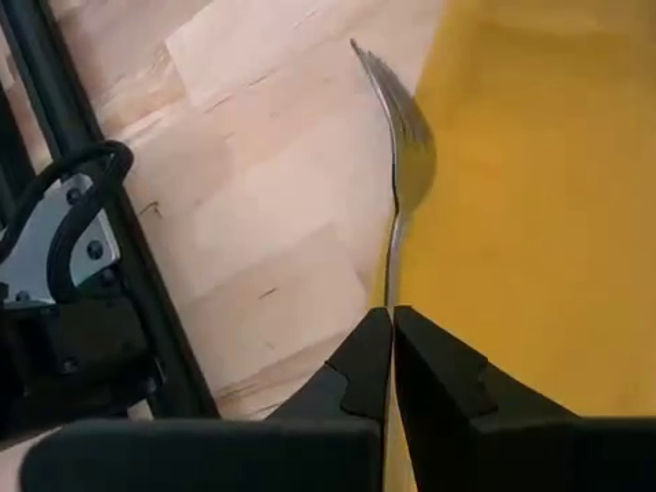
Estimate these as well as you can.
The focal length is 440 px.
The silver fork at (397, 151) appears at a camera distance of 7 inches.
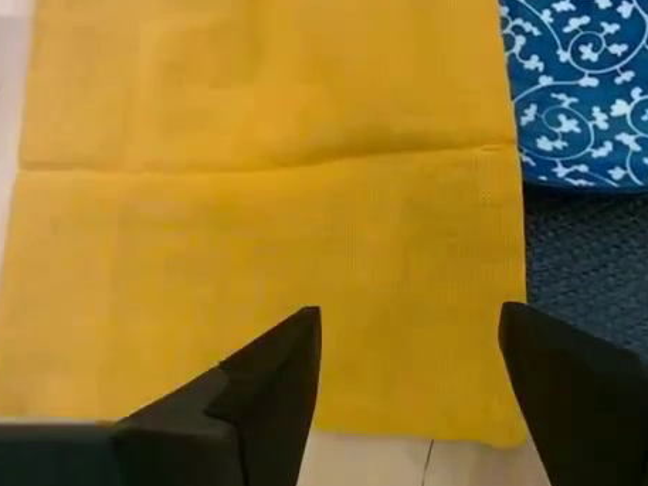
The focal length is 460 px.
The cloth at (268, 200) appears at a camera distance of 8 inches.
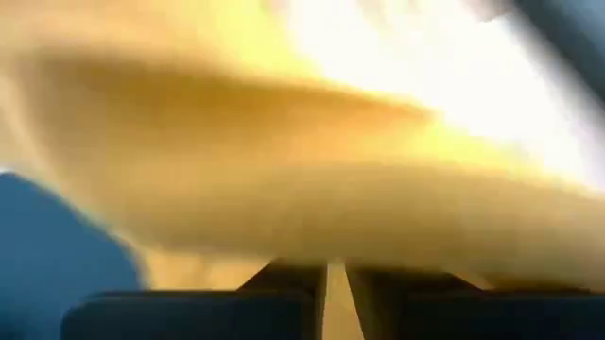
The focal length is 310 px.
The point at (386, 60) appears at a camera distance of 9 inches.
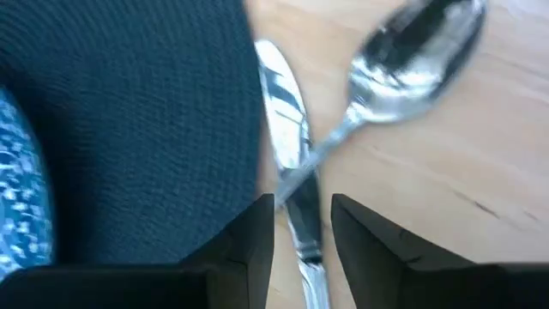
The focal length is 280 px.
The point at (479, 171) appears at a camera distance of 5 inches.
